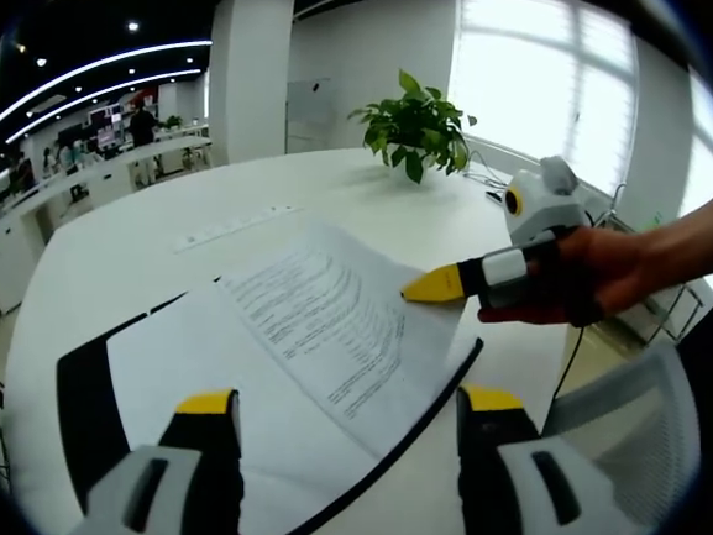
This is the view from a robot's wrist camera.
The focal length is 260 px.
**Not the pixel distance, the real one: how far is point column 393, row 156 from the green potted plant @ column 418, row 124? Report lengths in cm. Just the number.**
13.7

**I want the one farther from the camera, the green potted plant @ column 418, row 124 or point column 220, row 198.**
green potted plant @ column 418, row 124

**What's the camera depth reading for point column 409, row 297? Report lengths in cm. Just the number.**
20.1

